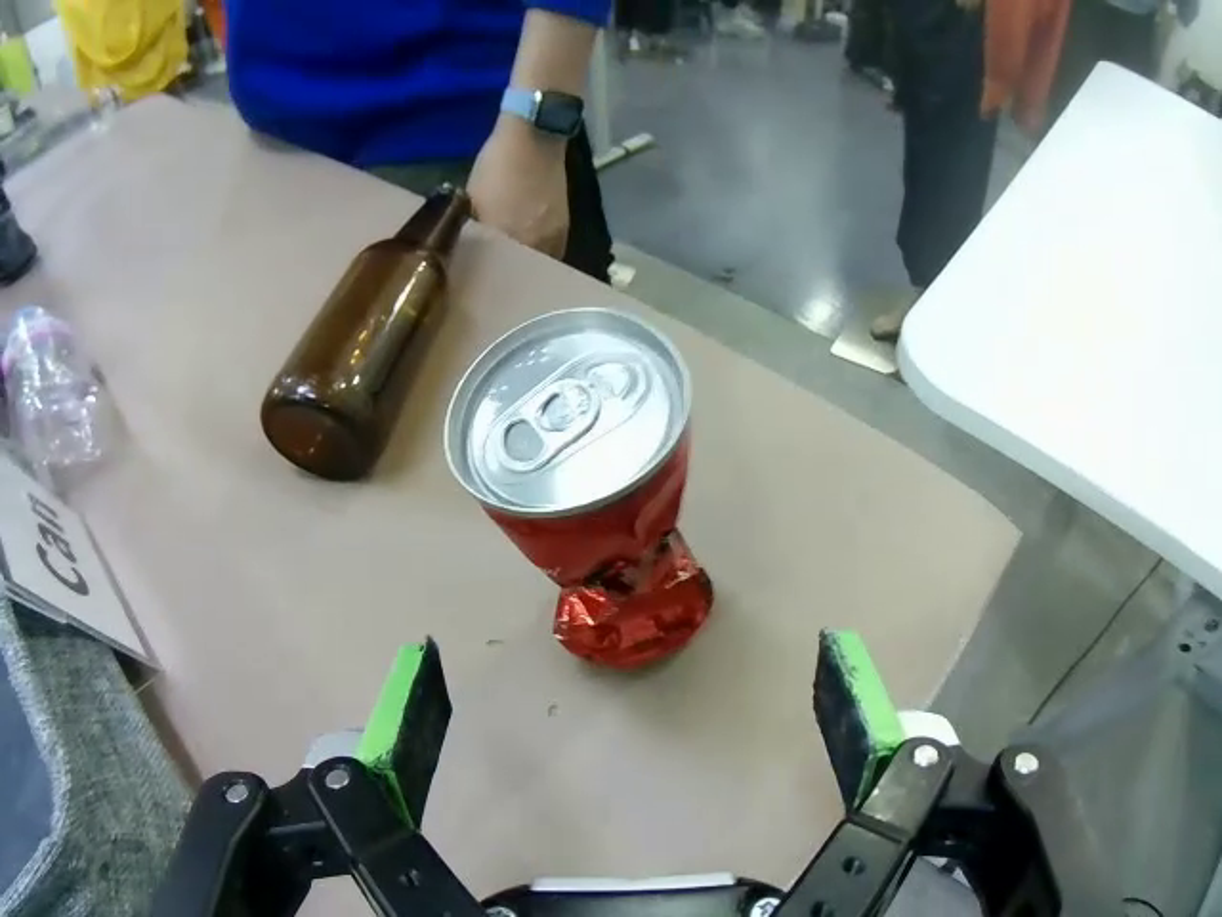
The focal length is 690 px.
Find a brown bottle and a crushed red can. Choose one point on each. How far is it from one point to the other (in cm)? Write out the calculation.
Brown bottle: at (333, 402), depth ≈ 25.5 cm
Crushed red can: at (569, 415), depth ≈ 14.3 cm
Gap in the image plane ≈ 10.2 cm
Depth gap = 25.5 − 14.3 = 11.2 cm
Distance = √(gap in the image plane² + depth gap²) = √(10.2² + 11.2²) = 15.1 cm
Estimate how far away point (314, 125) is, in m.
0.518
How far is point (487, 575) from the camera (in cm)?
25.5
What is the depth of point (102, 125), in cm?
69.6
